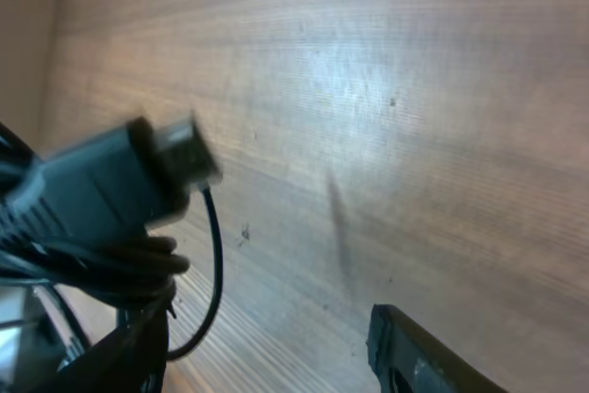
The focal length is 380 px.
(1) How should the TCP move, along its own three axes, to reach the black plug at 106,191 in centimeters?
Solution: 5.0 centimeters left, 2.3 centimeters up, 2.9 centimeters forward
